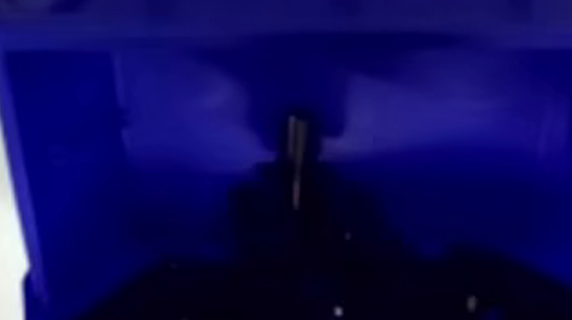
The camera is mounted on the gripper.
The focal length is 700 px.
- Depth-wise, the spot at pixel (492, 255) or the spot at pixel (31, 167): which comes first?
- the spot at pixel (492, 255)
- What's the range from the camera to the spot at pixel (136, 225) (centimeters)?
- about 21.4 cm
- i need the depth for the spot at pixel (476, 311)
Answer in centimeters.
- about 13.0 cm
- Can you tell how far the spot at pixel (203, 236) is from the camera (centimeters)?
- about 21.8 cm
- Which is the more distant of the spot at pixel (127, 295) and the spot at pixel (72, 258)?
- the spot at pixel (72, 258)
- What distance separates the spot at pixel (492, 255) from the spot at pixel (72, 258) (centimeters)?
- about 11.6 cm
